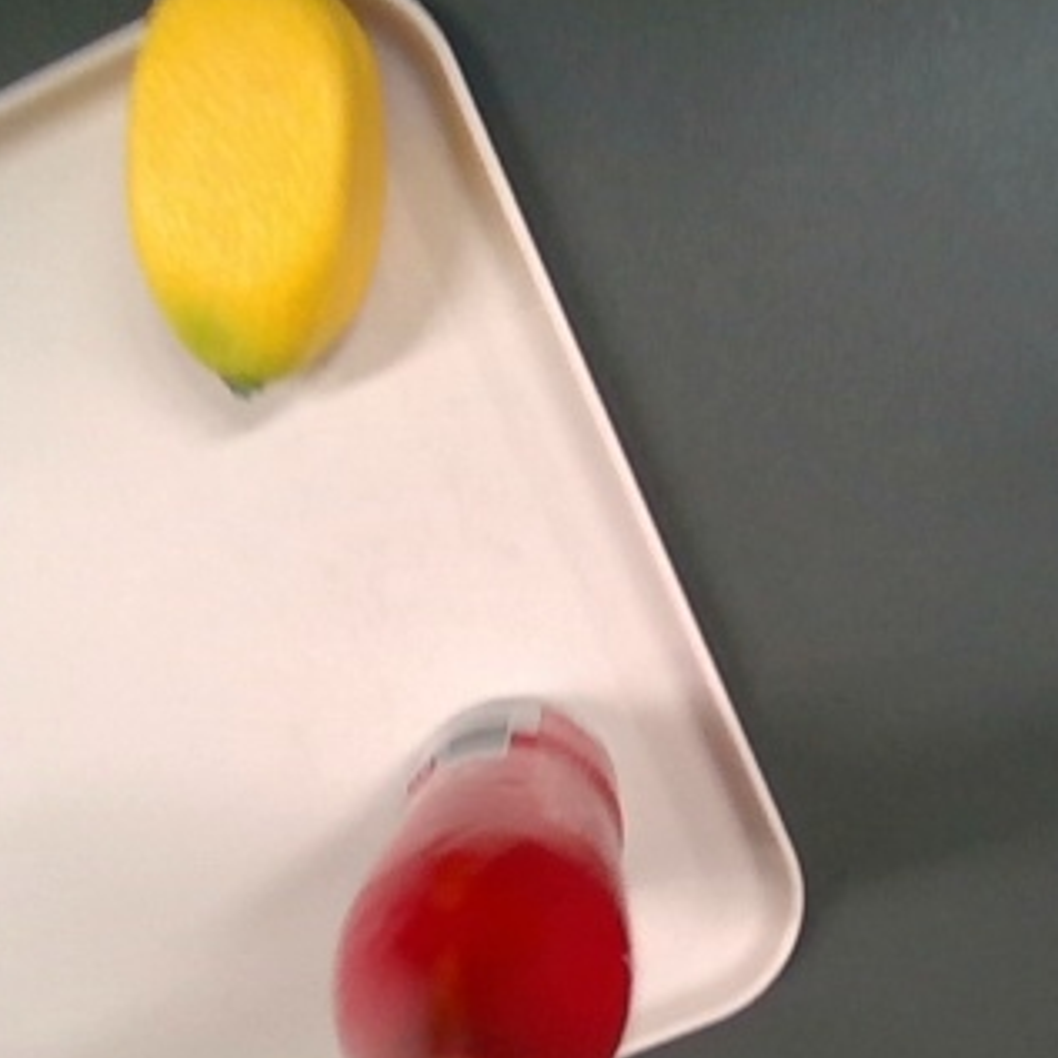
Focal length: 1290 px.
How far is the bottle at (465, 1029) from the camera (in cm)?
20.1
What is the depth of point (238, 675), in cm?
32.4
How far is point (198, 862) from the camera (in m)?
0.335
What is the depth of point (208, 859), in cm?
33.4
